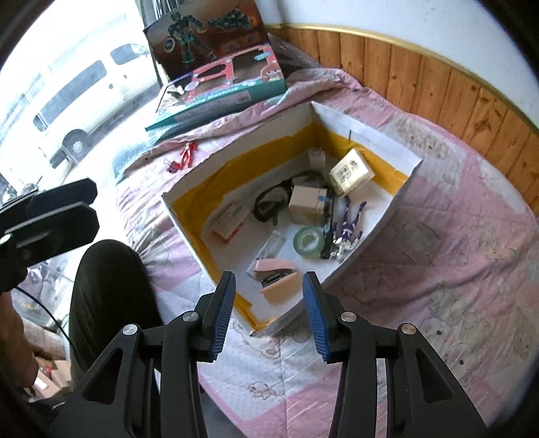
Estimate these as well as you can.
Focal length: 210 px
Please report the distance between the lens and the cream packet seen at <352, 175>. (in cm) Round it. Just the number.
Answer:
32
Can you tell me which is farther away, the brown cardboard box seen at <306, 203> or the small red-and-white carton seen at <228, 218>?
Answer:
small red-and-white carton
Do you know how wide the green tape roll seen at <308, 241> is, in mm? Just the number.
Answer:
49
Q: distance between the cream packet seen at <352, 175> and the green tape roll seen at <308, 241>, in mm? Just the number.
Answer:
131
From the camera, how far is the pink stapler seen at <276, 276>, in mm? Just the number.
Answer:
283
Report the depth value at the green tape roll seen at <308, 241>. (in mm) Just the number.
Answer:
319
